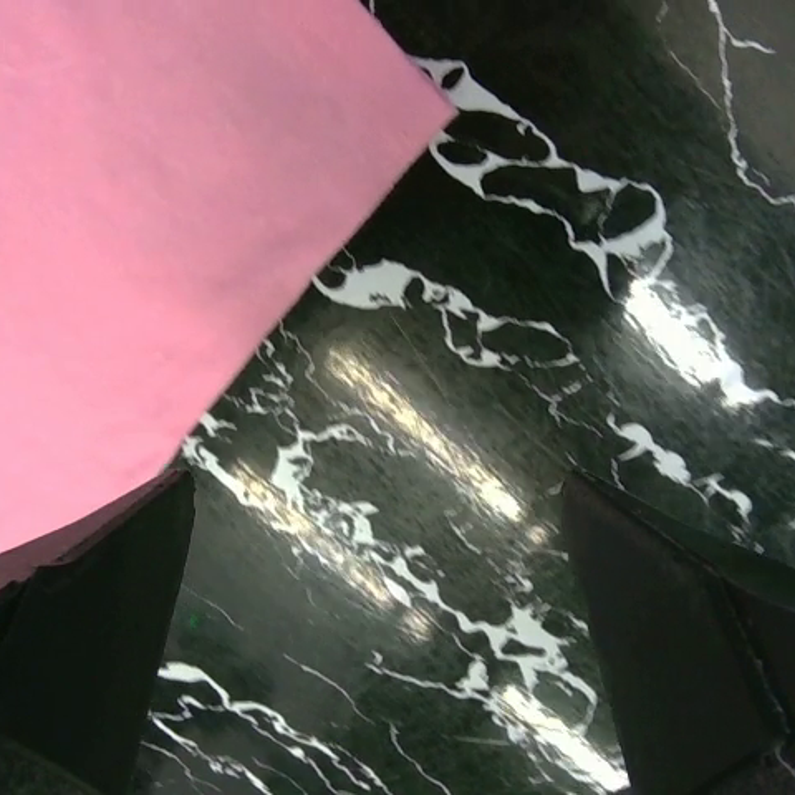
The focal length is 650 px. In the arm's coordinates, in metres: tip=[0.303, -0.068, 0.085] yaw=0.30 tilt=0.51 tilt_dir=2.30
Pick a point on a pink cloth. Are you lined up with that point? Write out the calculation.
Pink cloth: pixel (98, 189)
Going straight down, the gripper lands at: (428, 373)
Offset right in the picture ~ -0.109 m
Offset up in the picture ~ 0.058 m
Picture right, in the arm's axes = (cos(yaw), sin(yaw)) = (cos(0.30), sin(0.30)) = (0.955, 0.296)
Picture up, in the arm's axes = (-sin(yaw), cos(yaw)) = (-0.296, 0.955)
Move = offset right * picture right + offset up * picture up = -0.109 * (0.955, 0.296) + 0.058 * (-0.296, 0.955) = (-0.121, 0.023) m
New position = tip + move = (0.303, -0.068) + (-0.121, 0.023) = (0.182, -0.045) m
Length of the move = sqrt((-0.121)**2 + 0.023**2) = 0.123 m
Lined up (within 0.02 m)? 0.123 >= 0.02, so no
